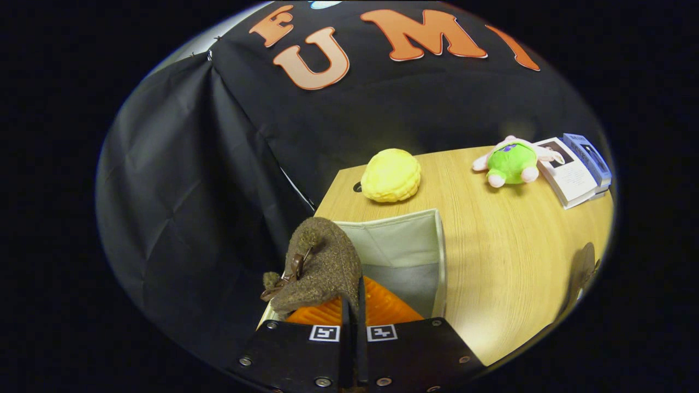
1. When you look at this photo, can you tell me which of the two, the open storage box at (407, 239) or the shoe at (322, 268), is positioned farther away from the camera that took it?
The open storage box, I'd say.
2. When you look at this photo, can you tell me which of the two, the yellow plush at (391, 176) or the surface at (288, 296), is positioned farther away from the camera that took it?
The yellow plush at (391, 176), I'd say.
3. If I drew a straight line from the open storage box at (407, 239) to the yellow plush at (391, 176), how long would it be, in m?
Approximately 0.224 m.
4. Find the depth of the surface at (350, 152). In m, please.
It's about 0.756 m away.
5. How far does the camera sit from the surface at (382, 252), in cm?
26.1 cm from the camera.
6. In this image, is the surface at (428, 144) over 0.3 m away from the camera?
Yes
